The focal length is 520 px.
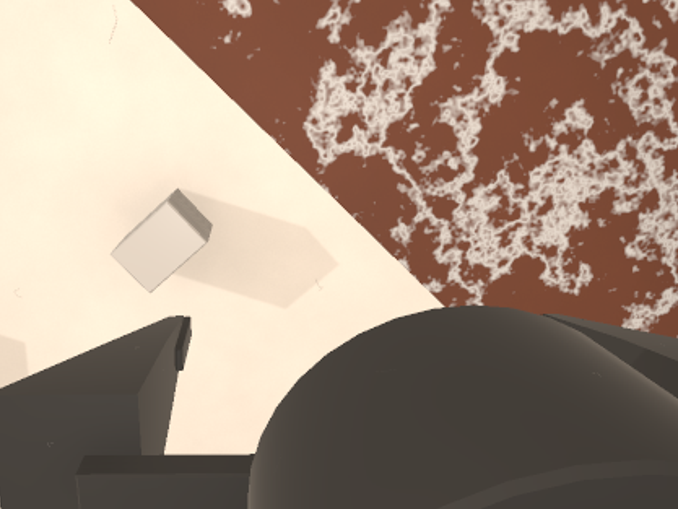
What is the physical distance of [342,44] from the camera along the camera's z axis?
196 mm

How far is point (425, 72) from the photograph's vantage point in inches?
8.05

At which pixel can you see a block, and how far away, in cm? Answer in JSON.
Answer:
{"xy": [163, 241], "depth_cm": 17.8}

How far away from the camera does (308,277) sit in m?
0.221

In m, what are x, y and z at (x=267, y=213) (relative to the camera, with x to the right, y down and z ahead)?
(-0.030, -0.017, 0.209)

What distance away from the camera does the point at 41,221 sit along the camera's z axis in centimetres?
19.4

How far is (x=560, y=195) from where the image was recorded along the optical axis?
0.752 ft

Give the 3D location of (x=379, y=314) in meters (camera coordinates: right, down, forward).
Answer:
(0.016, 0.026, 0.231)

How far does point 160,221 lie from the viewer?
0.176 m

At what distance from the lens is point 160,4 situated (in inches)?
7.08

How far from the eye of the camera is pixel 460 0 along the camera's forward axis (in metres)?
0.199
